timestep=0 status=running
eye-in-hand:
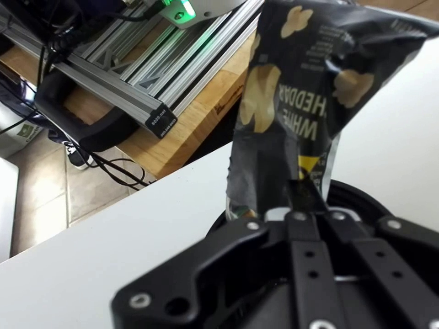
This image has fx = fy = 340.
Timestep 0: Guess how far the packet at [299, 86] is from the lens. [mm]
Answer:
The packet at [299, 86] sits about 157 mm away.
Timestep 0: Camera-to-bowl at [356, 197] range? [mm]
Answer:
Around 269 mm.
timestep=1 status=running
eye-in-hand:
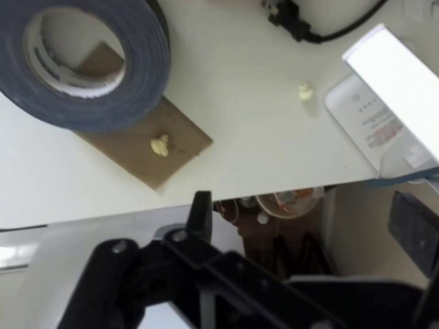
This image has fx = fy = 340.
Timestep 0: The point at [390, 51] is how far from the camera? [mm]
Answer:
The point at [390, 51] sits about 126 mm away.
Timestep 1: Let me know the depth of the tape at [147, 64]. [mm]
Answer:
About 312 mm.
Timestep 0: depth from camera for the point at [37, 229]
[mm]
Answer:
Its depth is about 1515 mm.
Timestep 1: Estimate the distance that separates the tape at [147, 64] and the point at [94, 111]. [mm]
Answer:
That's roughly 73 mm.
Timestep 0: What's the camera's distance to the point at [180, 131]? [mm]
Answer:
Approximately 460 mm.
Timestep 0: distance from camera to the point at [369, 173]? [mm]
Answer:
The point at [369, 173] sits about 331 mm away.
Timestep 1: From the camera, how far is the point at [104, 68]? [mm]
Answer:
Around 351 mm.
